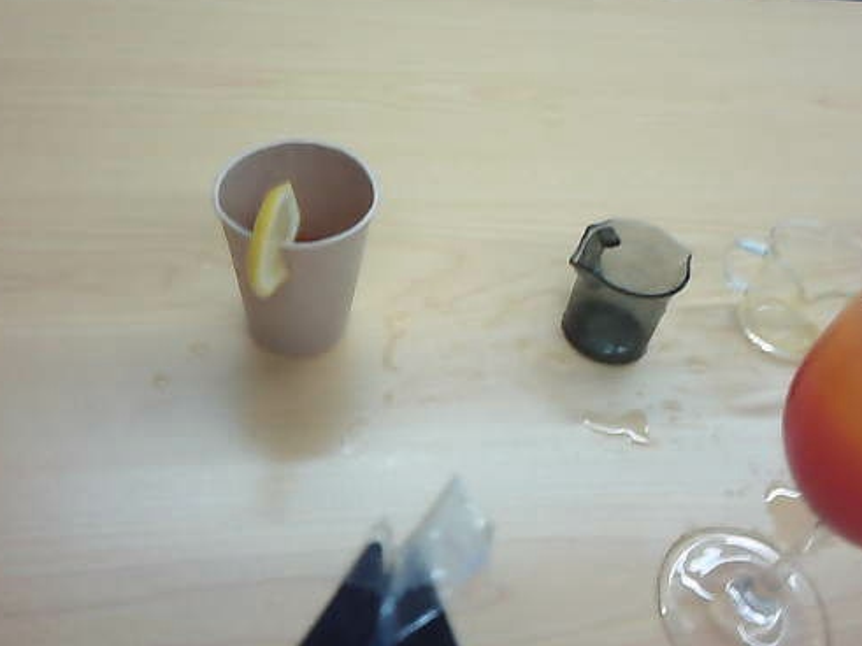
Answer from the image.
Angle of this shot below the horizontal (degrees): 49 degrees
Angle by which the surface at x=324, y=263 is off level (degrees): 81 degrees
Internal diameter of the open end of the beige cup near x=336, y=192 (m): 0.07 meters
